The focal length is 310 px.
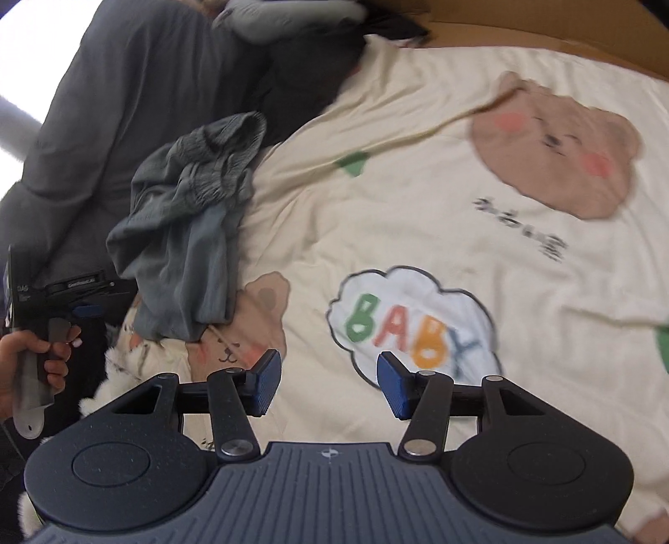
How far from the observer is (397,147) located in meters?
0.348

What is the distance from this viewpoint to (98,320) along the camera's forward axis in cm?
48.1

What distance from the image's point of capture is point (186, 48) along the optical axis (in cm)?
43.1

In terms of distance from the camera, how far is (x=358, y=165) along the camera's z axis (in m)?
0.365

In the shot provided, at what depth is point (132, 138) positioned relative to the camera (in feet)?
1.513

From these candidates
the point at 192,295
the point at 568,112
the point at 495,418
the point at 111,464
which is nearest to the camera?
the point at 111,464

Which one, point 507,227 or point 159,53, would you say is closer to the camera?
point 507,227

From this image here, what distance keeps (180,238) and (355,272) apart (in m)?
0.269

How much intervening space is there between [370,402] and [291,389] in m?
0.087

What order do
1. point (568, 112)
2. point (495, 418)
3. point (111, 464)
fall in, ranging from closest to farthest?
point (111, 464)
point (495, 418)
point (568, 112)

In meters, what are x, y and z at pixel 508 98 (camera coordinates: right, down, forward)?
(0.218, -0.226, 0.285)

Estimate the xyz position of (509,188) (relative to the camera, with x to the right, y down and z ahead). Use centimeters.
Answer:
(17.5, -9.3, 25.9)

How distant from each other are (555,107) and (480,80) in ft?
0.383

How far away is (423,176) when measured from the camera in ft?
1.034

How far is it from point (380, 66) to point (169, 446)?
1.724 ft

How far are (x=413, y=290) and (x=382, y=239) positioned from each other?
0.223 feet

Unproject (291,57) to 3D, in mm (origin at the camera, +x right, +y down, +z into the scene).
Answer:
(-67, -375, 414)

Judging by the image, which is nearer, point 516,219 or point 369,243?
point 516,219

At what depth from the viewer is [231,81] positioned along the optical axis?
48.9cm

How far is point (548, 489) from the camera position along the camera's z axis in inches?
1.41

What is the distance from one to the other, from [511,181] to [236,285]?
350mm

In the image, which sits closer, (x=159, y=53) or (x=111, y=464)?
(x=111, y=464)

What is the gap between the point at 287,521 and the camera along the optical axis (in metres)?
0.037
